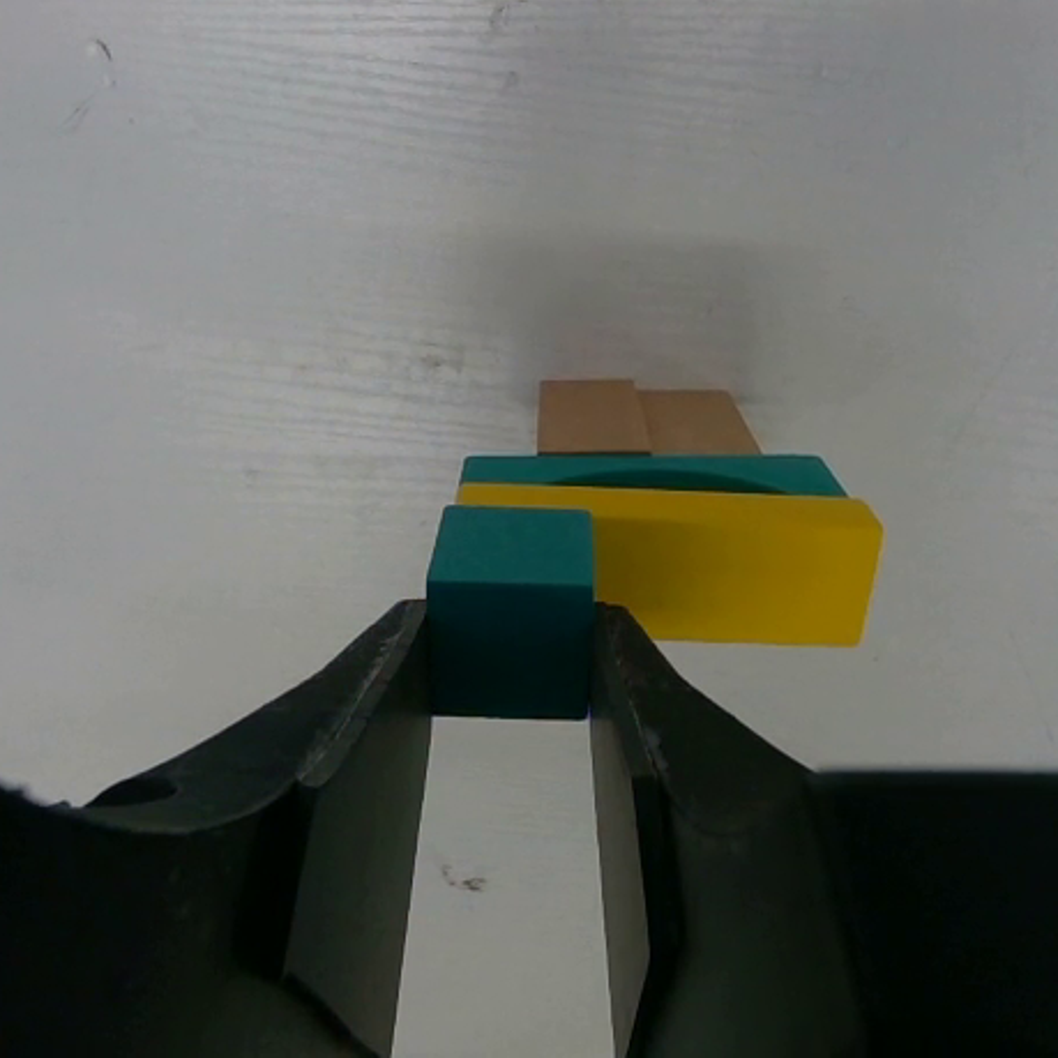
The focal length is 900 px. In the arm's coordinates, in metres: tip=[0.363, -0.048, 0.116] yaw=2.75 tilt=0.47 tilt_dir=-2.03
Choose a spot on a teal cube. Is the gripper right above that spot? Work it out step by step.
Teal cube: pixel (512, 575)
Spot straight below the gripper: (513, 622)
Error right in the picture: about 0.001 m
Error up in the picture: about 0.014 m
Picture right, in the arm's axes = (cos(yaw), sin(yaw)) = (cos(2.75), sin(2.75)) = (-0.924, 0.382)
Picture up, in the arm's axes = (-sin(yaw), cos(yaw)) = (-0.382, -0.924)
Move = error right * picture right + error up * picture up = 0.001 * (-0.924, 0.382) + 0.014 * (-0.382, -0.924) = (-0.006, -0.013) m
New position = tip + move = (0.363, -0.048) + (-0.006, -0.013) = (0.357, -0.061) m
Length of the move = sqrt((-0.006)^2 + (-0.013)^2) = 0.014 m
Lined up (within 0.02 m)? 0.014 < 0.02, so yes
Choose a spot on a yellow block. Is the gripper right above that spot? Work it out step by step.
Yellow block: pixel (718, 568)
Spot straight below the gripper: (513, 622)
Error right in the picture: about 0.036 m
Error up in the picture: about 0.005 m
Picture right, in the arm's axes = (cos(yaw), sin(yaw)) = (cos(2.75), sin(2.75)) = (-0.924, 0.382)
Picture up, in the arm's axes = (-sin(yaw), cos(yaw)) = (-0.382, -0.924)
Move = error right * picture right + error up * picture up = 0.036 * (-0.924, 0.382) + 0.005 * (-0.382, -0.924) = (-0.035, 0.009) m
New position = tip + move = (0.363, -0.048) + (-0.035, 0.009) = (0.328, -0.039) m
Length of the move = sqrt((-0.035)^2 + 0.009^2) = 0.036 m
Lined up (within 0.02 m)? 0.036 >= 0.02, so no
